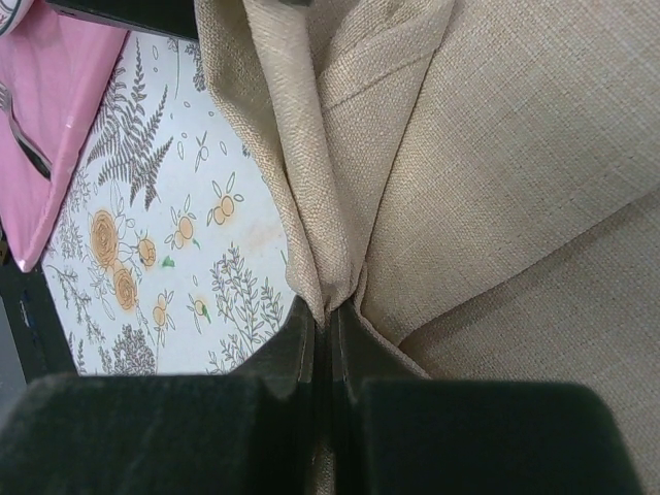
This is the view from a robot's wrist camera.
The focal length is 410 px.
The distance between the lens and pixel (306, 349) is 3.6 in.
In this image, the depth of pixel (595, 101) is roughly 3.9 in.
From the viewpoint of this photo, pixel (596, 375) is 4.2 in away.
Of pixel (533, 218) and pixel (30, 140), the shallower in depth is pixel (533, 218).
Pixel (595, 101) and pixel (293, 160) are 3.1 in apart.
Between pixel (189, 302) and pixel (293, 160), the one that lies farther from the camera is pixel (189, 302).
